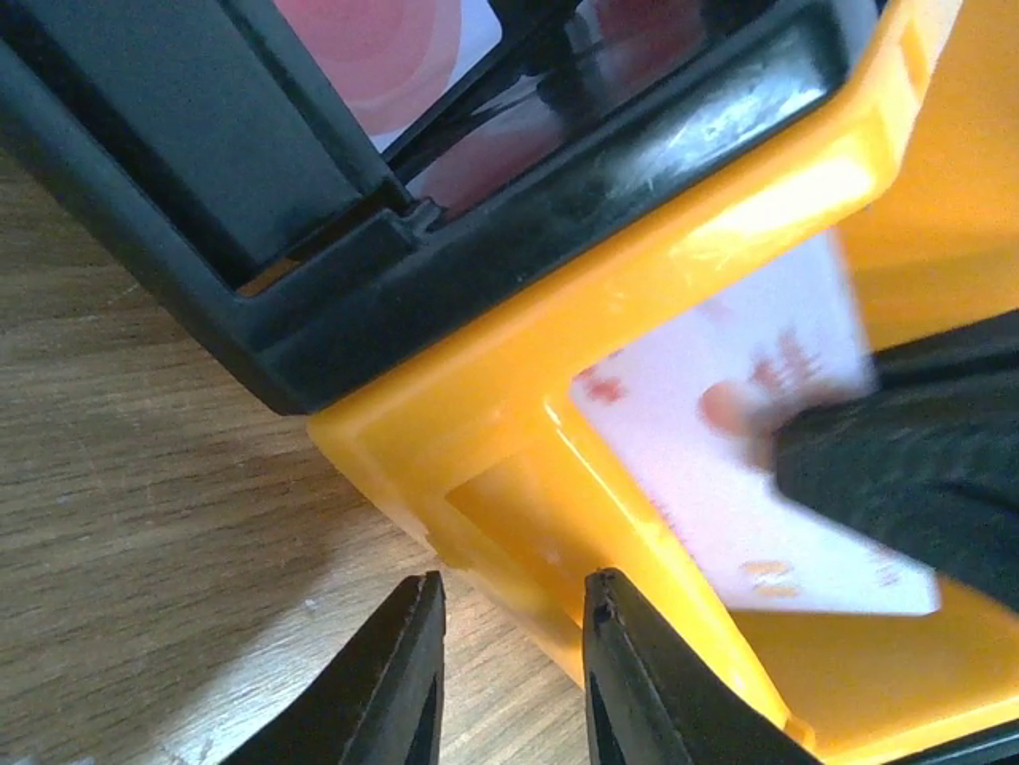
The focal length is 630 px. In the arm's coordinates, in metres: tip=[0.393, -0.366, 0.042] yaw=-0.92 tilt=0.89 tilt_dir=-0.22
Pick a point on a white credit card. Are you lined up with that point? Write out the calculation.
White credit card: pixel (688, 402)
Spot straight below the gripper: (512, 613)
Offset right in the image ≈ 0.016 m
Offset up in the image ≈ 0.031 m
Image right, in the arm's axes = (cos(yaw), sin(yaw)) = (cos(-0.92), sin(-0.92)) = (0.606, -0.796)
Image up, in the arm's axes = (-sin(yaw), cos(yaw)) = (0.796, 0.606)
Move = offset right * image right + offset up * image up = 0.016 * (0.606, -0.796) + 0.031 * (0.796, 0.606) = (0.034, 0.006) m
New position = tip + move = (0.393, -0.366) + (0.034, 0.006) = (0.427, -0.360) m
Distance to move = sqrt(0.034^2 + 0.006^2) = 0.035 m
Lined up (within 0.02 m)? 0.035 >= 0.02, so no
